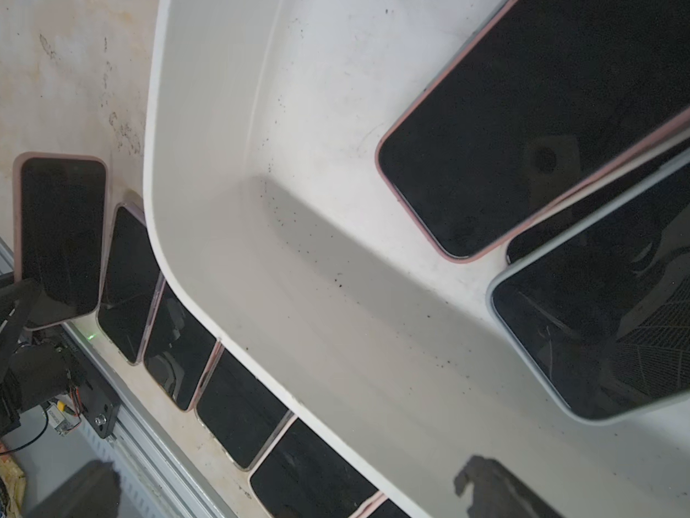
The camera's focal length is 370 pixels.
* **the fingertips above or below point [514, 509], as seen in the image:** above
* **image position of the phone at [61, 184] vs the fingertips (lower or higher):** higher
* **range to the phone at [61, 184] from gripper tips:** 0.30m
